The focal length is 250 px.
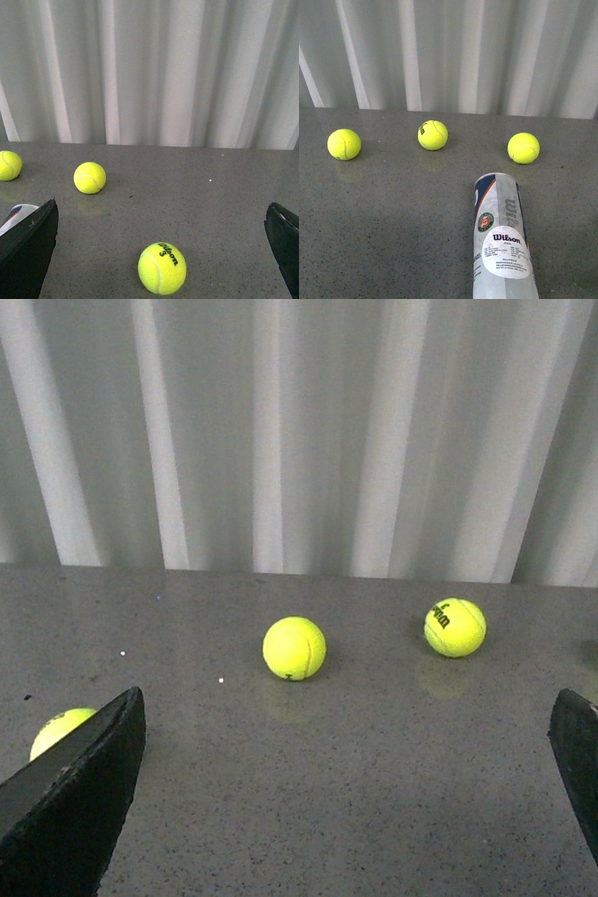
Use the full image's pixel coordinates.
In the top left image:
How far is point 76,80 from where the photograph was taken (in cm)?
64.5

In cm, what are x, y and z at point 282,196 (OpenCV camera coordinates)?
(29.0, 10.5, 55.3)

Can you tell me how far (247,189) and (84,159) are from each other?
0.408 meters

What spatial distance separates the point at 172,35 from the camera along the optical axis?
592 mm

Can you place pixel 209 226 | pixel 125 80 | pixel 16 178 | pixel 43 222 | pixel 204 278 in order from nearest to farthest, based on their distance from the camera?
pixel 43 222
pixel 204 278
pixel 209 226
pixel 16 178
pixel 125 80

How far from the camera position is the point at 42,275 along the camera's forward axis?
0.085m

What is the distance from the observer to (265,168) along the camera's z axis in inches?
25.67

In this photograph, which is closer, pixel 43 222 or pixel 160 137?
pixel 43 222

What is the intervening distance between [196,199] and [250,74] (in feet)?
1.131

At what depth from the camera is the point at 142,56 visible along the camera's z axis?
24.57 inches

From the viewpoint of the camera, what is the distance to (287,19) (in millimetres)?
587

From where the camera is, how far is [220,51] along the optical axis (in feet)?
2.072

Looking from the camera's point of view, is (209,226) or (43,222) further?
(209,226)

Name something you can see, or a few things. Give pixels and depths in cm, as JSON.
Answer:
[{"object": "yellow ball", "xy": [162, 268], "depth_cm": 32.2}]

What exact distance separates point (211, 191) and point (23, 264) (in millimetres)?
520

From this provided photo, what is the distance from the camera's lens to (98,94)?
679 mm

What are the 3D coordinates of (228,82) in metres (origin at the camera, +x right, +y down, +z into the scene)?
(0.207, -0.176, 0.658)

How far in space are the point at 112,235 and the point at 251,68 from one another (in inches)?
20.02
